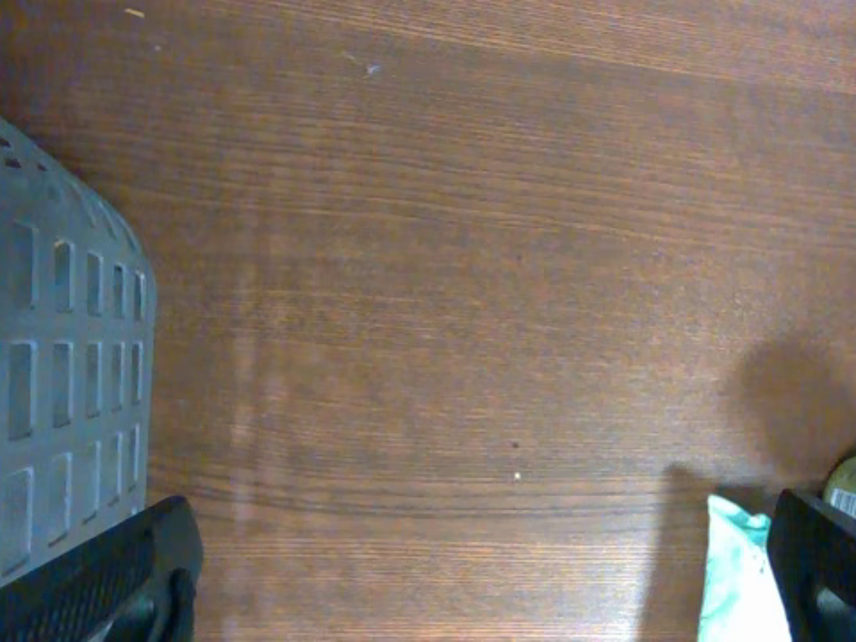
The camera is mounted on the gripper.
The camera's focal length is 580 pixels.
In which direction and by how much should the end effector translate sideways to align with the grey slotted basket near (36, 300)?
left: 14.3 centimetres
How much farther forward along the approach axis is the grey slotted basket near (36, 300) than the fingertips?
9.5 centimetres
